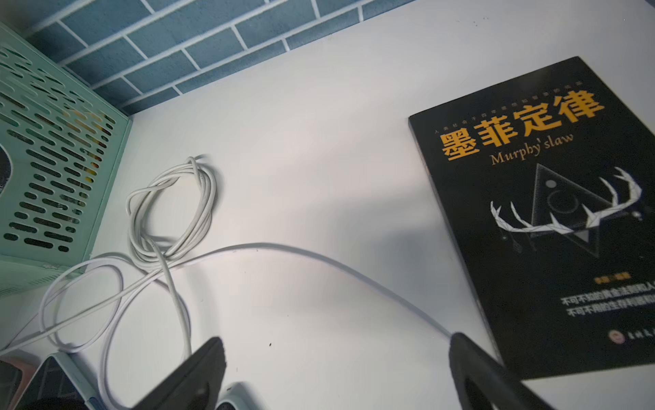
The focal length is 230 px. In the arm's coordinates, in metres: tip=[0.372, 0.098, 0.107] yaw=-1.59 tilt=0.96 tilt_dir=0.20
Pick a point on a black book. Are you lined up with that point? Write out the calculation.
Black book: at (537, 151)
Spot straight below the gripper: (367, 338)
Gap right in the picture ≈ 0.150 m
Gap up in the picture ≈ 0.129 m
Picture right, in the arm's axes = (cos(yaw), sin(yaw)) = (cos(-1.59), sin(-1.59)) = (-0.019, -1.000)
Picture up, in the arm's axes = (-sin(yaw), cos(yaw)) = (1.000, -0.019)
Move = gap right × picture right + gap up × picture up = 0.150 × (-0.019, -1.000) + 0.129 × (1.000, -0.019) = (0.126, -0.152) m
Target = tip + move = (0.372, 0.098) + (0.126, -0.152) = (0.498, -0.054) m
Length of the move = √(0.126² + (-0.152)²) = 0.197 m
Lined up (within 0.02 m)? 0.197 ≥ 0.02, so no
